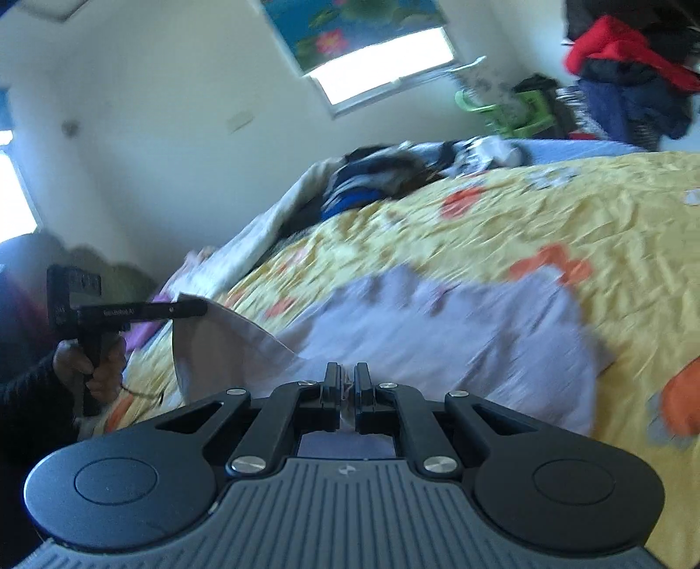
* **sensor-to-point (226, 168) distance (meters):** 2.04
* **depth to point (580, 173) (meters):** 0.42
* **measured depth of point (403, 97) (meters):** 2.00
* **depth order point (600, 149) vs point (471, 25) - farther:** point (471, 25)
* **range to point (68, 317) (meters):** 0.25
* **Euclidean point (68, 317)–point (471, 25) (meters):** 2.95
* **camera depth of point (419, 130) (meters):** 2.10
